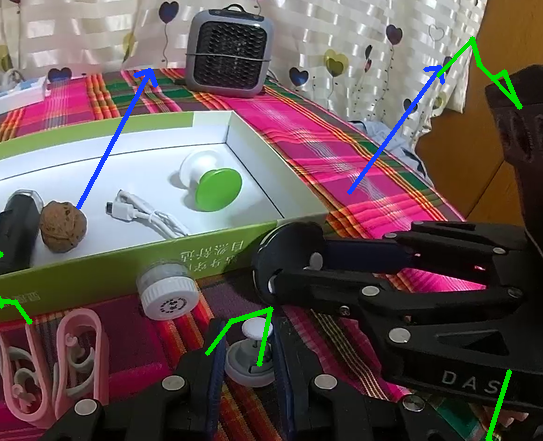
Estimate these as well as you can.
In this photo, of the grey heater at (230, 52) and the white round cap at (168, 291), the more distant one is the grey heater.
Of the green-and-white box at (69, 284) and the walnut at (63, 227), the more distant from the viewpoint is the walnut.
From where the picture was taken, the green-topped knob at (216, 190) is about 183 millimeters away.
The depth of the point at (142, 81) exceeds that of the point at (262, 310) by 259 millimeters.
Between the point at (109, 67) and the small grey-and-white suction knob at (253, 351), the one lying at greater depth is the point at (109, 67).
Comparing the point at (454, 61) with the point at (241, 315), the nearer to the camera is the point at (241, 315).
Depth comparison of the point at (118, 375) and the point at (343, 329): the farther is the point at (343, 329).
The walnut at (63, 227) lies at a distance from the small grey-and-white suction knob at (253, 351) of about 116 millimeters.
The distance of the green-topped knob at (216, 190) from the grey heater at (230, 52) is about 276 millimeters.
